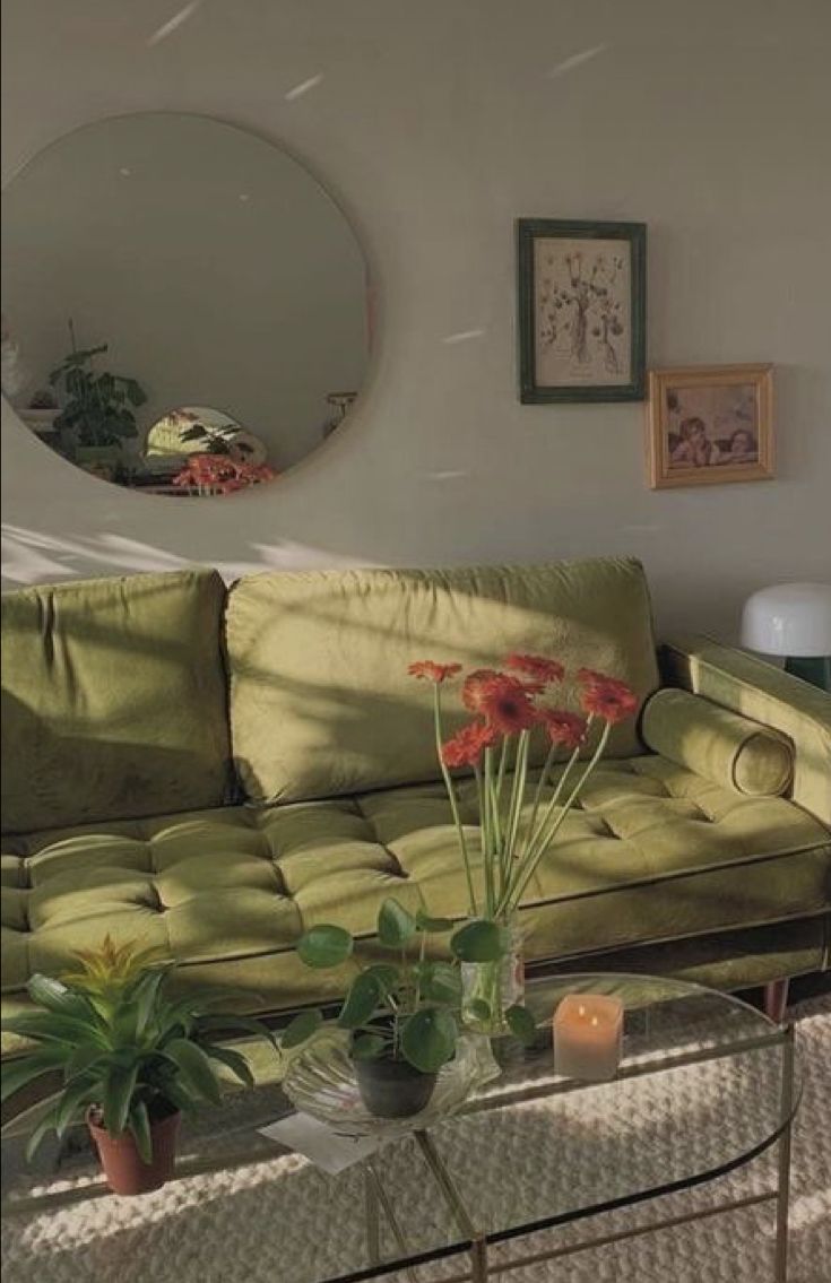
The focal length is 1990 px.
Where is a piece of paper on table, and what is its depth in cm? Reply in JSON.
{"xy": [319, 1142], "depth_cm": 268.0}
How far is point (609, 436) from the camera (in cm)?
398.5
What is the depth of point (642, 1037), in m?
2.900
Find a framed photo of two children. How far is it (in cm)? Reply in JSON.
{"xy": [709, 425], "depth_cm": 408.2}
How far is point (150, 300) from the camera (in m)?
2.807
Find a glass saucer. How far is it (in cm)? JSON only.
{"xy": [342, 1094], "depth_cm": 270.5}
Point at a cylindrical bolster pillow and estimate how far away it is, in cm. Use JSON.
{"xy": [718, 743], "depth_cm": 361.0}
